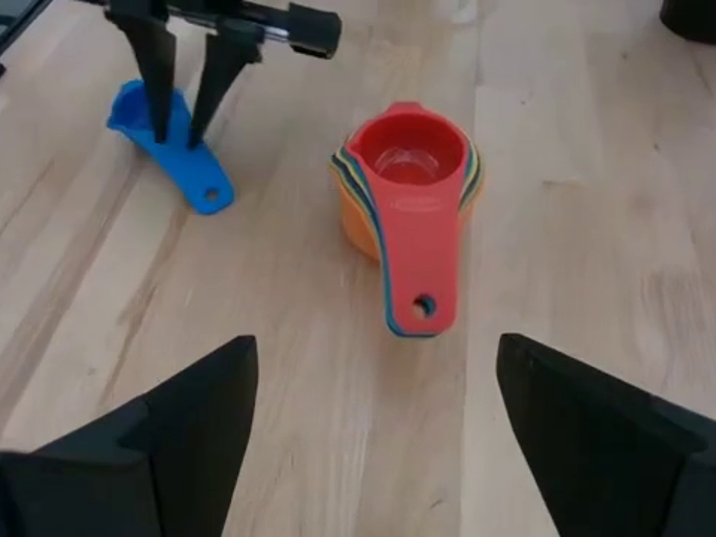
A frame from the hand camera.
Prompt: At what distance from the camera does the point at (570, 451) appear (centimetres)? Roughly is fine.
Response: ~8 cm

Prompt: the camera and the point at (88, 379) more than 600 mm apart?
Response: No

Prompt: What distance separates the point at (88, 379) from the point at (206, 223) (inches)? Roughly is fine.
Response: ~5 in

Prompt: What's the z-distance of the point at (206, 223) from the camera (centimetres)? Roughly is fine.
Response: ~31 cm

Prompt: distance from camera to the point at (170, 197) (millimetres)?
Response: ~319 mm

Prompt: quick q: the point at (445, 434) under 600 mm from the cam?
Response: Yes

